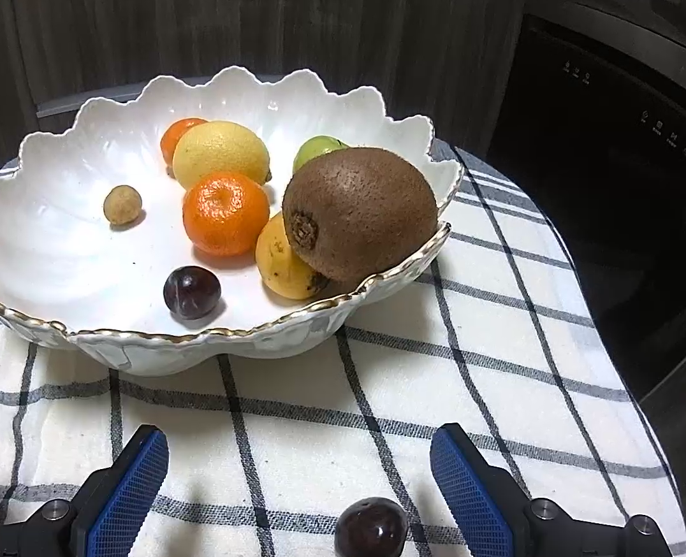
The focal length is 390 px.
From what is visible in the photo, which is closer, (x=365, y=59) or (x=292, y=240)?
(x=292, y=240)

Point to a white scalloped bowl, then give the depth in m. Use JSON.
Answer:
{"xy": [51, 239], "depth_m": 0.201}

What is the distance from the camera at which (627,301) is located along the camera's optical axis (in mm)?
423

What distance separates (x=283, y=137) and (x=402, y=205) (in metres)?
0.191

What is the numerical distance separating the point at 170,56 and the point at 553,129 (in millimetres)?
701

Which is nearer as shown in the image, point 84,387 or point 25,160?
point 84,387

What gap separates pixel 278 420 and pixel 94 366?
9.8 centimetres

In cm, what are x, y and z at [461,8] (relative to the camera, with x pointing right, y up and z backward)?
(24.1, 52.4, -60.4)

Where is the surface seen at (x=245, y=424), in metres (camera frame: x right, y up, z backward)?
(-0.042, -0.063, -0.158)

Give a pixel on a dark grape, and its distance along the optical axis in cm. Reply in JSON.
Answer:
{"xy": [192, 292], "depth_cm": 17.1}

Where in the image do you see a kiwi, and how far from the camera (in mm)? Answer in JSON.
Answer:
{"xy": [360, 214], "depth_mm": 139}

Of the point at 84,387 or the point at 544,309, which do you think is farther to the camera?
the point at 544,309

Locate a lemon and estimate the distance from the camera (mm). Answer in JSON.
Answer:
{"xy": [221, 152], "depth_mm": 221}

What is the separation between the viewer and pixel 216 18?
584mm

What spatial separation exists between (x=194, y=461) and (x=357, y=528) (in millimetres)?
74

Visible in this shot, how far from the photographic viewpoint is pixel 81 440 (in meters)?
0.136

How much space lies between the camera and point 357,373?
0.602 feet

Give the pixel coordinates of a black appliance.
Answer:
(644, 169)

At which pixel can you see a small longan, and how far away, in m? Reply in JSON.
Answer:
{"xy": [122, 204], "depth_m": 0.220}

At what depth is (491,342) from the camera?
0.679 ft

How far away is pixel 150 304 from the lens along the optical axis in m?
0.188

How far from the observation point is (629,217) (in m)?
0.412

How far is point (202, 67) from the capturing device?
25.62 inches
